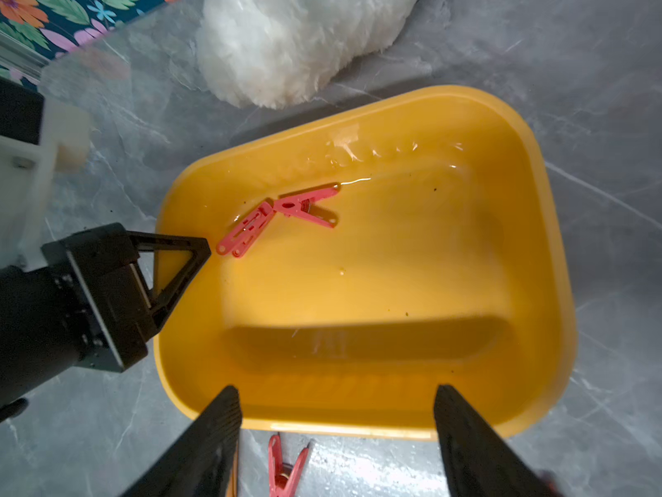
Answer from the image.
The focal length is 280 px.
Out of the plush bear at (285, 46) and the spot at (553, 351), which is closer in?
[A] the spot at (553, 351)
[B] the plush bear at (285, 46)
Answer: [A]
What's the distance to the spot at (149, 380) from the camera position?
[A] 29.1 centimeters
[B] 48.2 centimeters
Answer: [A]
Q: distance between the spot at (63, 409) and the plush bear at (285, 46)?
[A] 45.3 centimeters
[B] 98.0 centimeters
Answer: [A]
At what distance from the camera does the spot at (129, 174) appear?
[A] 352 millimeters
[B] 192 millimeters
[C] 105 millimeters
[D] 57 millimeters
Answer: [A]
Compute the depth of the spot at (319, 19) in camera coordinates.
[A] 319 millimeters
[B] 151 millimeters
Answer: [B]
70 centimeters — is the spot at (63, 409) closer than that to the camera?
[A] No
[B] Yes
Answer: [B]
